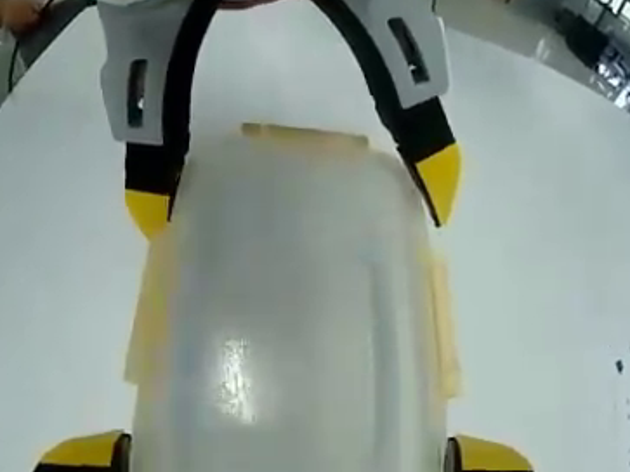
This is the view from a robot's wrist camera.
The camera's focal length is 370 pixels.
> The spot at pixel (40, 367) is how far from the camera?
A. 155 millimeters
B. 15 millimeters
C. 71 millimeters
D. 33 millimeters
A
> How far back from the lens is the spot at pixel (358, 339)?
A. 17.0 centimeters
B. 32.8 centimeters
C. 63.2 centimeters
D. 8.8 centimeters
A
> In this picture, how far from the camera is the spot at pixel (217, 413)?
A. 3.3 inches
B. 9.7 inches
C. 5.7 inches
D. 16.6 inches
C
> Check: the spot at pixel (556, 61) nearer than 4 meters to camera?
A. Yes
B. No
A
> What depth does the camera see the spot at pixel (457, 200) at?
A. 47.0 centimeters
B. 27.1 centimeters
B
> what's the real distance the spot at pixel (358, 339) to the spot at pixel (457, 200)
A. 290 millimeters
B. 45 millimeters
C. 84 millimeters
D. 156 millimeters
D
